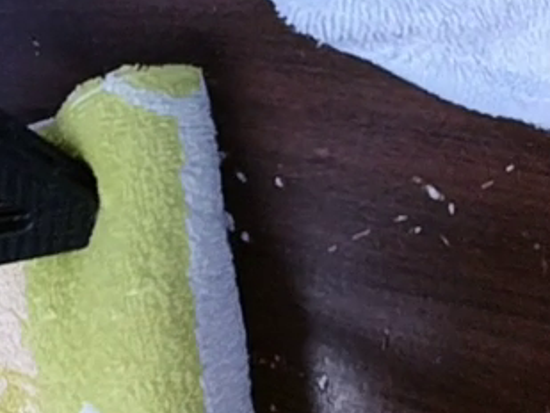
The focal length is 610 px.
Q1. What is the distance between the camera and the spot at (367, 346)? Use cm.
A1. 13 cm or so.

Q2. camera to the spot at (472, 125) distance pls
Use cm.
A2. 12 cm.

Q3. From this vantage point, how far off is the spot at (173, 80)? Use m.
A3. About 0.13 m.

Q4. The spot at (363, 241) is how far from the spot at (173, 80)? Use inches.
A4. I'd say 2 in.

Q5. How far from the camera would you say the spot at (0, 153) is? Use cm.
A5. Roughly 12 cm.

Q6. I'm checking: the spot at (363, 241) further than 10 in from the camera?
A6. Nope.

